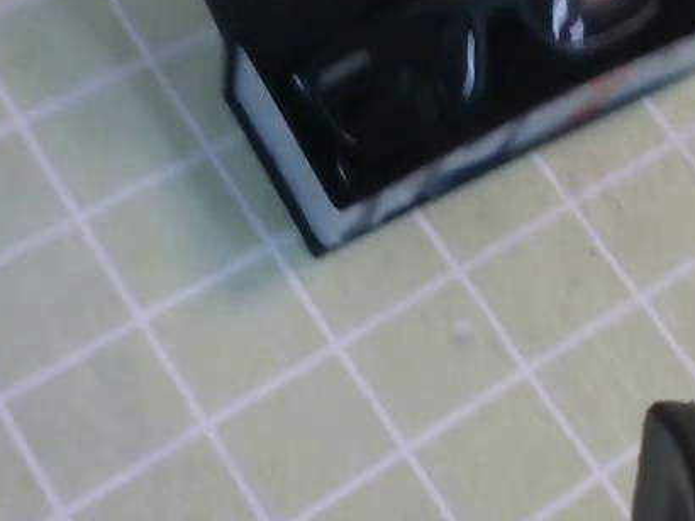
the surface at (619, 31) distance from viewpoint ... 327 millimeters.
the case at (290, 165) distance from viewpoint ... 325 millimeters.
the surface at (612, 138) distance from viewpoint ... 363 millimeters.
the surface at (563, 377) distance from viewpoint ... 334 millimeters.
the surface at (51, 442) distance from viewpoint ... 308 millimeters.
the surface at (477, 464) distance from viewpoint ... 321 millimeters.
the surface at (492, 341) depth ... 335 millimeters.
the surface at (461, 163) depth estimate ... 327 millimeters.
